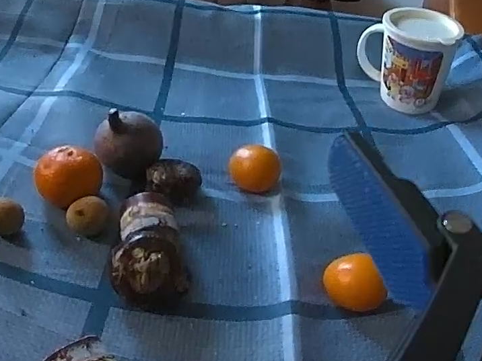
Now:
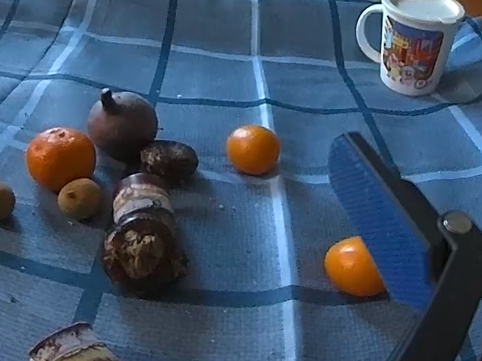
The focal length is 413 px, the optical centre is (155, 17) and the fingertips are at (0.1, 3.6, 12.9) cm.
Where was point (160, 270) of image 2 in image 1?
[165, 285]
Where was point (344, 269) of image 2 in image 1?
[341, 285]
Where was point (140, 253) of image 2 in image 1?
[147, 269]
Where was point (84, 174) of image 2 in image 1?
[91, 192]
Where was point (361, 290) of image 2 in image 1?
[357, 304]
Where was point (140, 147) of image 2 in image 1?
[146, 166]
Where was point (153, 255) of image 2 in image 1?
[160, 271]
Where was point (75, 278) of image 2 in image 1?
[83, 292]
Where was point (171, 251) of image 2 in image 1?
[177, 267]
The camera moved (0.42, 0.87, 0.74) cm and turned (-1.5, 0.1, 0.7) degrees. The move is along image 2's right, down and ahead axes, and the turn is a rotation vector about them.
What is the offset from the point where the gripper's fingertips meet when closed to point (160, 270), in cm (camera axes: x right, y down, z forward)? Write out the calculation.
Same point in image 1: (165, 285)
Lens distortion: too large to triangulate
Estimated depth ≈ 17.8 cm
Right of the camera ≈ 0.3 cm
Down from the camera ≈ 12.6 cm
Offset = (right, down, depth) - fingertips = (0.3, 12.6, 17.8) - (0.1, 3.6, 12.9) = (0.2, 9.0, 4.9) cm
Would closing now pinch that exact spot? no
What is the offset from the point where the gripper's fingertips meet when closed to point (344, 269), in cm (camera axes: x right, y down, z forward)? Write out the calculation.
Same point in image 1: (341, 285)
Lens distortion: too large to triangulate
Estimated depth ≈ 17.0 cm
Right of the camera ≈ 9.9 cm
Down from the camera ≈ 13.2 cm
Offset = (right, down, depth) - fingertips = (9.9, 13.2, 17.0) - (0.1, 3.6, 12.9) = (9.8, 9.6, 4.1) cm
Would closing now pinch that exact spot? no
